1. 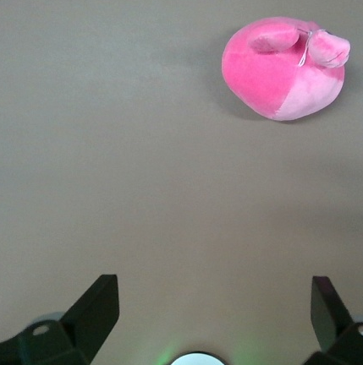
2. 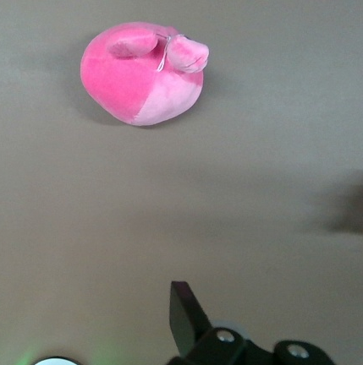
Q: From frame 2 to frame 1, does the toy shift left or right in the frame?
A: Right.
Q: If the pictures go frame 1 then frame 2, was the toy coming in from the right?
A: Yes.
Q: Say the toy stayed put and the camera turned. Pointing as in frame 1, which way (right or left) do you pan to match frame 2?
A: Right.
